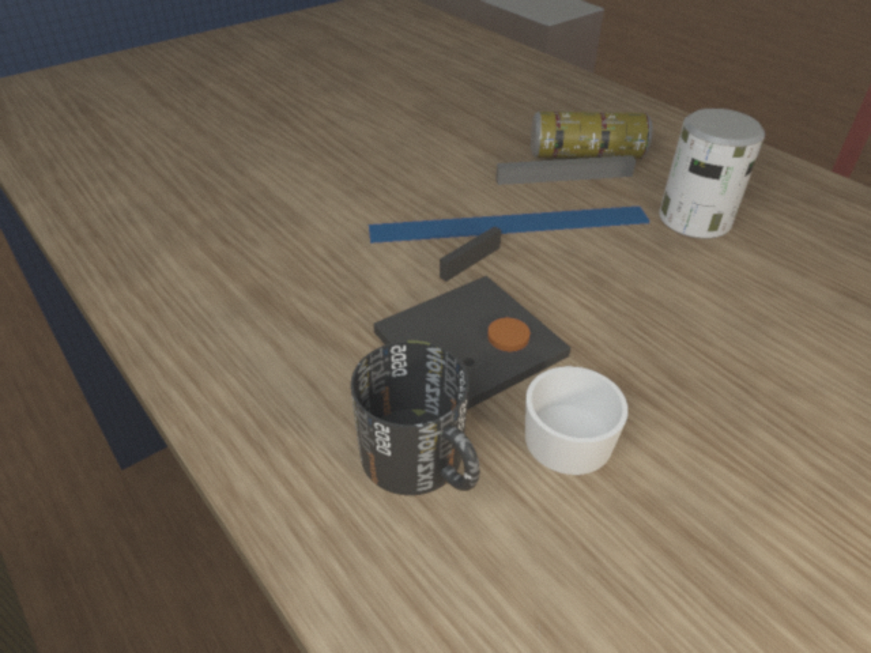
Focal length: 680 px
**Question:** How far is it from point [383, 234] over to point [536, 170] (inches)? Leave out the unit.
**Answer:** 7.9

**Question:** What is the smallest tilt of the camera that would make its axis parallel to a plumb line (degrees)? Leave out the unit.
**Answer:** 48

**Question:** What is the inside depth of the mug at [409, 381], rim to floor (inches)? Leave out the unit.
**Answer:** 2.7

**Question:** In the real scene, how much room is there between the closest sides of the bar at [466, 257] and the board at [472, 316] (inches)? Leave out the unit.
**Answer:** 0.9

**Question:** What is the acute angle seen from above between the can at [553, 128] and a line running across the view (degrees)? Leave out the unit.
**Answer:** 0

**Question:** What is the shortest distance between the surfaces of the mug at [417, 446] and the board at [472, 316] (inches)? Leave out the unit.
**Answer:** 0.2

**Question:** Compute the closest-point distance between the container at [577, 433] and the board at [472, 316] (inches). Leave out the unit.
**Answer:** 1.2

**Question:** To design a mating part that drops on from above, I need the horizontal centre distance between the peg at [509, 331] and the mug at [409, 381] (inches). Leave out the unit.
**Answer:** 5.4

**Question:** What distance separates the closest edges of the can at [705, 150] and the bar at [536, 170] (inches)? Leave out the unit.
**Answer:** 2.6

